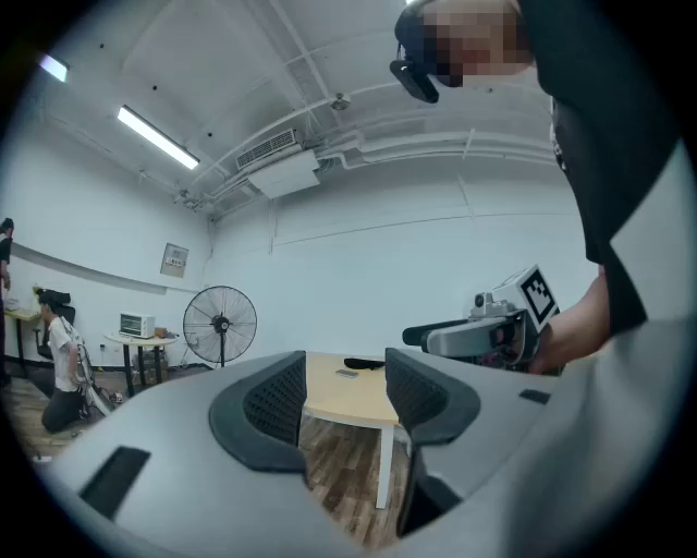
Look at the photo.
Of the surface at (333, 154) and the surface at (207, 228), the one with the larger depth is the surface at (207, 228).
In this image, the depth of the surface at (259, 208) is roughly 271 cm.
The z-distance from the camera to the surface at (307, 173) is 195 cm.
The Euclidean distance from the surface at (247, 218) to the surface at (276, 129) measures 169 cm.
